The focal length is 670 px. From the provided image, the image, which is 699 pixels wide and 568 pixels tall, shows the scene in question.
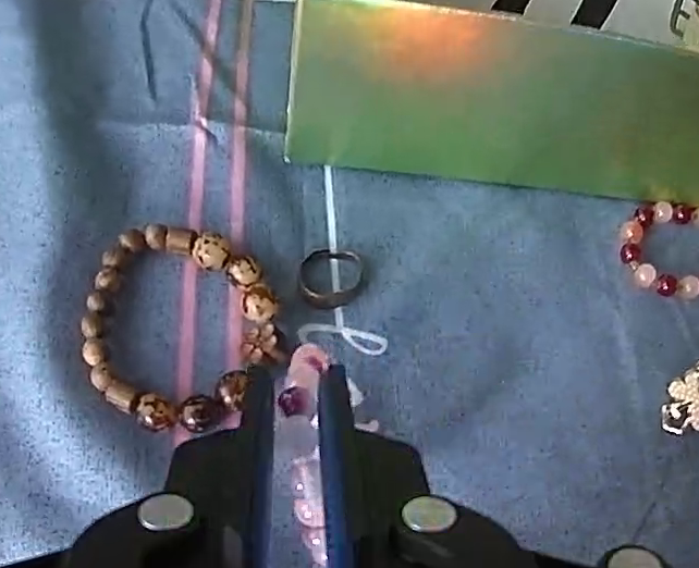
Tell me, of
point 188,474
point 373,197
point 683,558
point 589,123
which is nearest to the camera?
point 188,474

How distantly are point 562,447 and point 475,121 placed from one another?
10.5 cm

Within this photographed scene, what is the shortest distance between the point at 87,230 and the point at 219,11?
12.2cm

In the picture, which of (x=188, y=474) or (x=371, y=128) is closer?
(x=188, y=474)

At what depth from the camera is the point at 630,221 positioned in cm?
23.1

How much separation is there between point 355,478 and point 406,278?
0.125 meters

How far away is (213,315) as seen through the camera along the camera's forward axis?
0.652ft

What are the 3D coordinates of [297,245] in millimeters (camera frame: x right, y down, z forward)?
(-17, -12, 215)

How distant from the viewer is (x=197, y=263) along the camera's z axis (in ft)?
0.667

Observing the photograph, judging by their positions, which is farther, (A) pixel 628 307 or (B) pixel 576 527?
(A) pixel 628 307

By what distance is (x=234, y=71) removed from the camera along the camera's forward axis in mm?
250

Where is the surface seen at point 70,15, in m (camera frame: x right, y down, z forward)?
(-0.121, -0.116, 0.256)

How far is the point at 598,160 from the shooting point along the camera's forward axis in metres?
0.220

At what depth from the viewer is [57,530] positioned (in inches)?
6.20

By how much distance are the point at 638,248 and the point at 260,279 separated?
0.133m

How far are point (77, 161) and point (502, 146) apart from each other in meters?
0.145

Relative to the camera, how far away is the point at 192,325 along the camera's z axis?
19.6 cm

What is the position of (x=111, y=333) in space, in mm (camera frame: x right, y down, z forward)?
(-70, 16, 190)

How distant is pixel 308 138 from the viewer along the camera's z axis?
0.217 m

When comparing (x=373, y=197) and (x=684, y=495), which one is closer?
(x=684, y=495)

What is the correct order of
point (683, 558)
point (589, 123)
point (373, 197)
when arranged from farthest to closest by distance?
1. point (373, 197)
2. point (589, 123)
3. point (683, 558)

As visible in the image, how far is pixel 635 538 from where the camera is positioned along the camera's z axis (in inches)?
6.95

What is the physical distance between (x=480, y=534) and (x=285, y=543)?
101 mm
